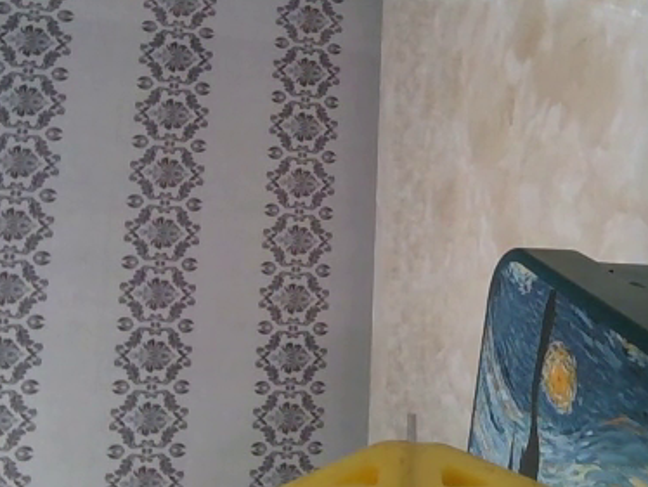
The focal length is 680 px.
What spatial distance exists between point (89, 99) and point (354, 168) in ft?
0.89

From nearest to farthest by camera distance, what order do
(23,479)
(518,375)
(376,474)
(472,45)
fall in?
(376,474) < (518,375) < (472,45) < (23,479)

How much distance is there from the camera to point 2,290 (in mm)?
675

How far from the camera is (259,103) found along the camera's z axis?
72.1cm

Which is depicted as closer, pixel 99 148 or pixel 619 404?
pixel 619 404

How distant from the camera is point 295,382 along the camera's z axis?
70.3 cm

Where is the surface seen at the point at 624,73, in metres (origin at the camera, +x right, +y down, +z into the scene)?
(0.109, -0.062, 0.235)

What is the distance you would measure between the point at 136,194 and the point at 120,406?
20.4 centimetres

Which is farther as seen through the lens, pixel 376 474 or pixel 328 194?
pixel 328 194

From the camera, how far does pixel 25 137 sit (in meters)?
0.69

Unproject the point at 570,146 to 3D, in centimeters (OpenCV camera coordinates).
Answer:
(10.3, -4.1, 27.4)

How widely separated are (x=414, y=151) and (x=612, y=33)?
0.945 feet

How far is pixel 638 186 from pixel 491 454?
4.76 inches

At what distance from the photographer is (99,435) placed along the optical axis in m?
0.68

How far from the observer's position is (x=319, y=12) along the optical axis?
735 millimetres

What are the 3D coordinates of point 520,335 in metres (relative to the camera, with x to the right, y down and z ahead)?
(0.041, 0.019, 0.139)

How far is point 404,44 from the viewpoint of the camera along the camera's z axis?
58.3 cm

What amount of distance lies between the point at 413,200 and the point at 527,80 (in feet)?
0.69

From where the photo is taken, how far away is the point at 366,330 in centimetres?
71.5

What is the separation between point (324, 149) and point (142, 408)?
0.31m

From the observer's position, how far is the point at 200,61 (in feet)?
2.35

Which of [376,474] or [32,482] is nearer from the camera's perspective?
[376,474]

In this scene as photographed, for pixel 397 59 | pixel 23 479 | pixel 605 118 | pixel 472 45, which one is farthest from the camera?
pixel 23 479
